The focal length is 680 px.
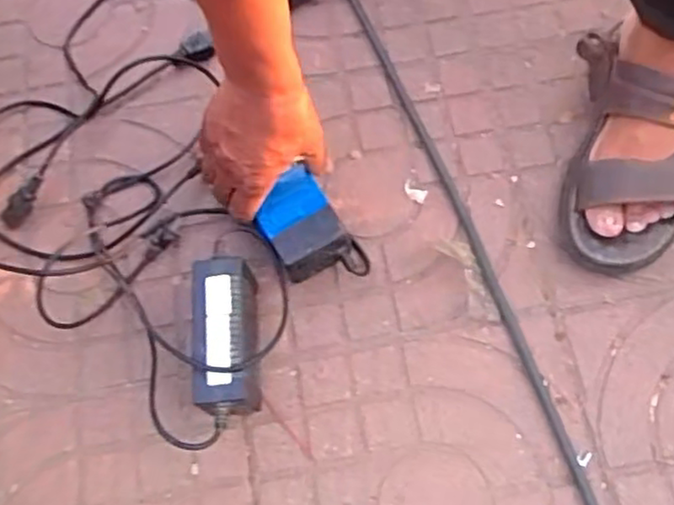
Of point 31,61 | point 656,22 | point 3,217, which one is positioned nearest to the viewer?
point 656,22

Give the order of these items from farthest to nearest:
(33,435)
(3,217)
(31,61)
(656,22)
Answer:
(31,61)
(3,217)
(33,435)
(656,22)

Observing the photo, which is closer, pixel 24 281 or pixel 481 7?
pixel 24 281

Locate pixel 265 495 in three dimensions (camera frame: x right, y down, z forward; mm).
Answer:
(-61, 210, 588)

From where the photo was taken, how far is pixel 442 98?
0.721m

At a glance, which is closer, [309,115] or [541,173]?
[309,115]

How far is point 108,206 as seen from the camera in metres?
0.693

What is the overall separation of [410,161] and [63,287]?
36.0cm

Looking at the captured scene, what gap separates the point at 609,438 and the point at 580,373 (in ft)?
0.200

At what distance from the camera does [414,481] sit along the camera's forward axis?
1.913ft

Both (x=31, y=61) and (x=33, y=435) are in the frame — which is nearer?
(x=33, y=435)

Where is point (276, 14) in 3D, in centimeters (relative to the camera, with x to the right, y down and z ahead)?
(-4.0, -16.1, 46.0)

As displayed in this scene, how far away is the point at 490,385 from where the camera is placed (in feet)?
1.989

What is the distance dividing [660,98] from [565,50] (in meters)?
0.156

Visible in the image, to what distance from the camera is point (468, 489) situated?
579 millimetres

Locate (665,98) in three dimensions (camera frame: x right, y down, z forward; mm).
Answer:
(296, -138, 599)

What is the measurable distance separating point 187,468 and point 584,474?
34.4 centimetres

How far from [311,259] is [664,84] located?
0.355m

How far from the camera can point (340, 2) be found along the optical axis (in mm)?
768

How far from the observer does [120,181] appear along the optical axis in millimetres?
704

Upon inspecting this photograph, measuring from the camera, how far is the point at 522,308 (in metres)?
0.630

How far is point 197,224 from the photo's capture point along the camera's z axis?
2.220ft

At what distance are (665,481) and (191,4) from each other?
0.698 metres
